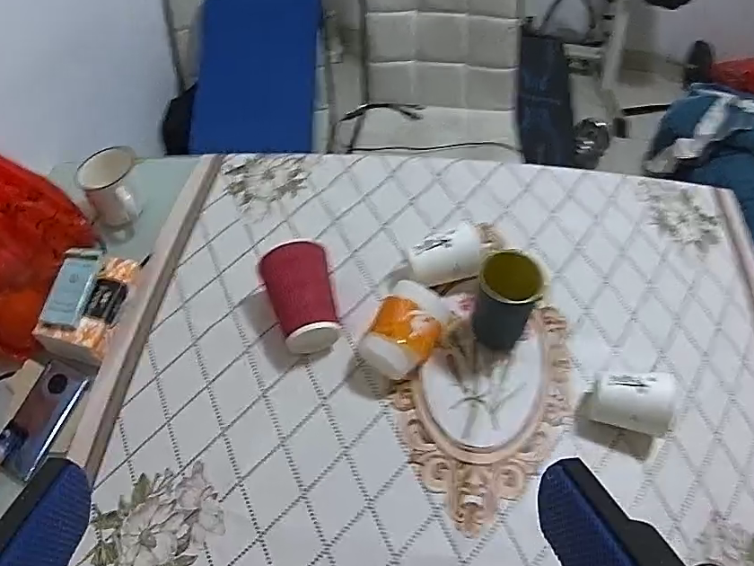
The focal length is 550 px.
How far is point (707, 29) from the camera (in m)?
1.899
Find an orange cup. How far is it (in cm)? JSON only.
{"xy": [402, 335], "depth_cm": 57.4}
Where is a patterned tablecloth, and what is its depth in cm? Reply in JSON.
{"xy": [308, 499], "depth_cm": 54.2}
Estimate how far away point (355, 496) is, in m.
0.540
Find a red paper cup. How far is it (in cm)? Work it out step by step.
Pixel: (301, 295)
Edge pixels: (287, 241), (311, 354)
Size in pixels = sqrt((311 - 287)**2 + (354 - 241)**2) = 116 px
Actual size ~ 13.2 cm
Distance from the camera = focal length * actual size / size in pixels = 550 * 13.2 / 116 = 62.6 cm
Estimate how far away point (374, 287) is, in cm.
69.5
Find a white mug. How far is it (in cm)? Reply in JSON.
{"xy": [108, 182], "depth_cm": 76.4}
